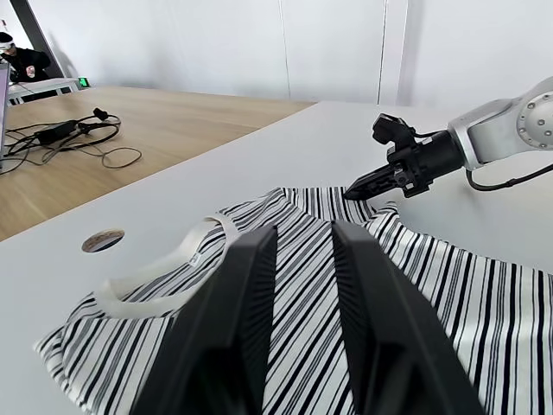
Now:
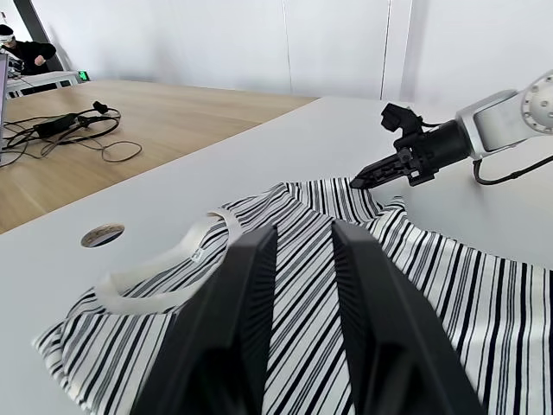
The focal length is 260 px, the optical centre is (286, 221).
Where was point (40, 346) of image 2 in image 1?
[41, 350]
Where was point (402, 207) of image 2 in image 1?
[394, 211]
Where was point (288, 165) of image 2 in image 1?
[285, 170]
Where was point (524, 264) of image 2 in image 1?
[514, 264]
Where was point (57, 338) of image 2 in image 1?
[58, 342]
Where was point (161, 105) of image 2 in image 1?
[160, 111]
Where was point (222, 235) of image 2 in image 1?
[219, 240]
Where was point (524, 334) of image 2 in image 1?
[513, 333]
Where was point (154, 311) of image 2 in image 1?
[152, 315]
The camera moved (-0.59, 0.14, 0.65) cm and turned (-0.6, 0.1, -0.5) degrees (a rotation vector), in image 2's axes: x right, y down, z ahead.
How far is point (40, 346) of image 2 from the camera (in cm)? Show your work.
Match in image 1: (41, 350)
Lens distortion: small
Without the rotation = (41, 350) rotated by (0.6, -0.1, 0.5) degrees = (40, 345)
Disparity in y = 345 − 346 = -1 px, too small to triangulate
Estimated depth ≈ 22.3 cm
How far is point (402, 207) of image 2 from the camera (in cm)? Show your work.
Match in image 1: (394, 211)
Lens distortion: small
Without the rotation = (394, 211) rotated by (0.6, -0.1, 0.5) degrees = (394, 209)
Disparity in x = 394 − 402 = -8 px, too small to triangulate
Estimated depth ≈ 32.3 cm
